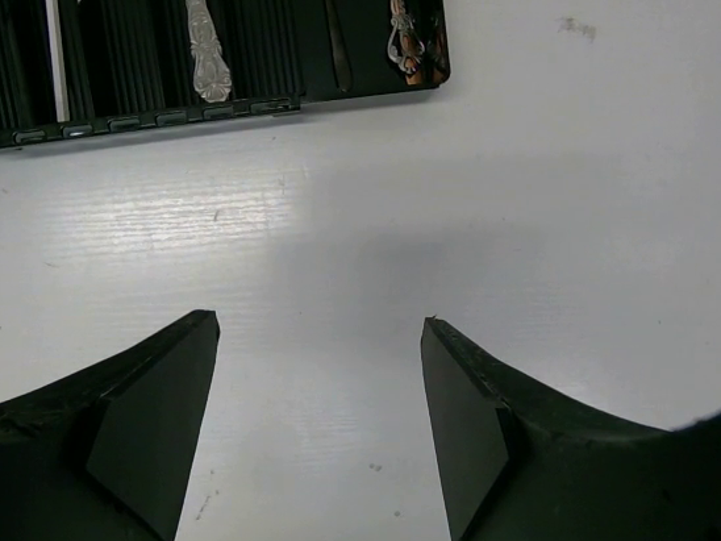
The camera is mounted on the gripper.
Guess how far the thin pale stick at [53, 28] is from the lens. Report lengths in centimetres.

31.3 centimetres

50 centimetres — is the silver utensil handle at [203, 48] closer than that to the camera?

yes

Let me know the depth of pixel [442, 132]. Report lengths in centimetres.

35.3 centimetres

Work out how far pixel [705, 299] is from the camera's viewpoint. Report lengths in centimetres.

38.5 centimetres

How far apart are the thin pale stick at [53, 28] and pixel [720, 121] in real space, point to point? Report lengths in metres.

0.452 metres

